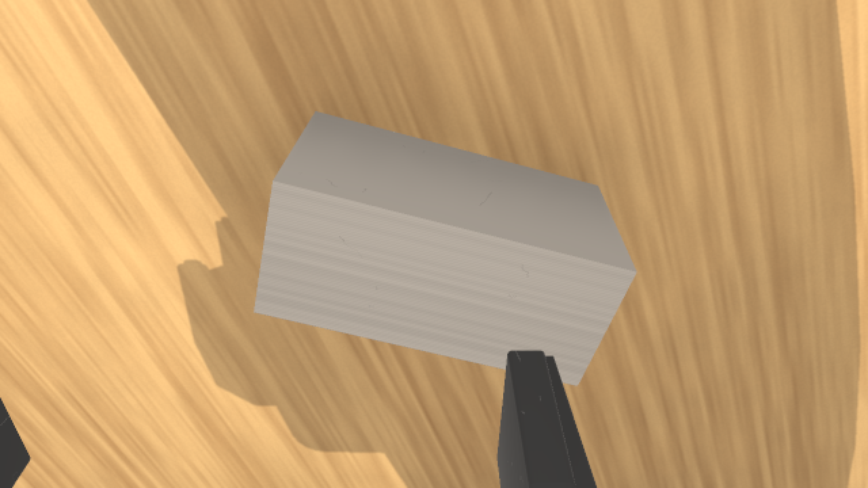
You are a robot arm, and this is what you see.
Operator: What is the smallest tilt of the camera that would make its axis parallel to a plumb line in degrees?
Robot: 31
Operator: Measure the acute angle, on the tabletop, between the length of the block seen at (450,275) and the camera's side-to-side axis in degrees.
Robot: 15
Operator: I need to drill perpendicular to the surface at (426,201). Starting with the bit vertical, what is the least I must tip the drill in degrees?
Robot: 90
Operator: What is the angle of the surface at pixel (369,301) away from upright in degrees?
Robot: 90
